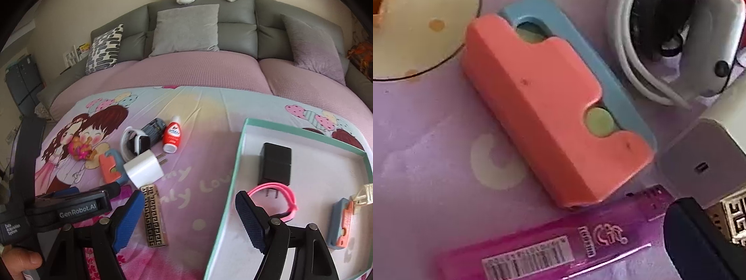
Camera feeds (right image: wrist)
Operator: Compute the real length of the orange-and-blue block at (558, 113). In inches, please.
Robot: I'd guess 2.6 in.
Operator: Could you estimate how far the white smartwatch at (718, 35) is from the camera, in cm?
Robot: Looks like 12.3 cm.
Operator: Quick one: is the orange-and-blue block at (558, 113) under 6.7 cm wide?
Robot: yes
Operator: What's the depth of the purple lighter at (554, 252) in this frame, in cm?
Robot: 11.2 cm.
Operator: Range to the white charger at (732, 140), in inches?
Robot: 4.1 in or so.
